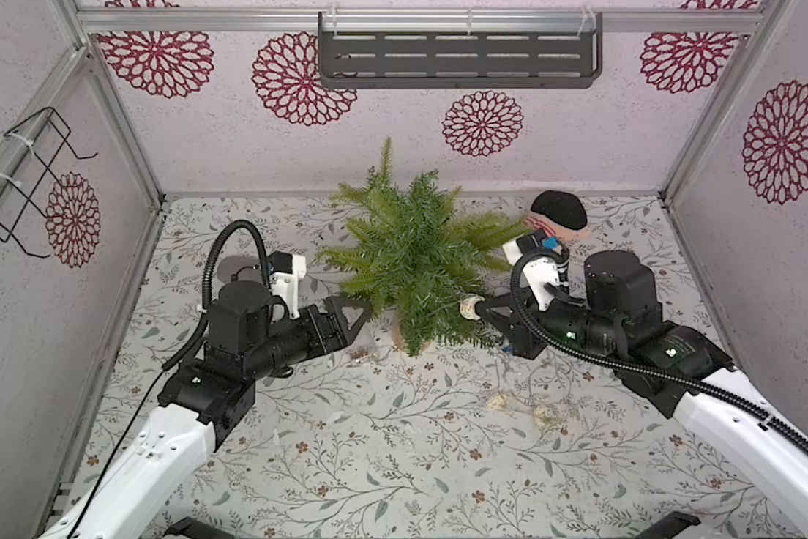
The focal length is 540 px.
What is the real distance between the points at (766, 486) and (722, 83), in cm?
84.2
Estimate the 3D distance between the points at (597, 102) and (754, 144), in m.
0.294
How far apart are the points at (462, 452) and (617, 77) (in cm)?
76.3
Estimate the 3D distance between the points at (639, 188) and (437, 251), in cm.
75.1
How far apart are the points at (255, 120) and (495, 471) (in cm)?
80.5
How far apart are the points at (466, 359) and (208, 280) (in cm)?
54.3
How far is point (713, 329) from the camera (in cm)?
102.3
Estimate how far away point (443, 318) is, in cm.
79.1
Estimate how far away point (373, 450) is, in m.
0.878
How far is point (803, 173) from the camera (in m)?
0.898
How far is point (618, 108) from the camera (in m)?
1.122
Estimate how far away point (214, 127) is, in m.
1.140
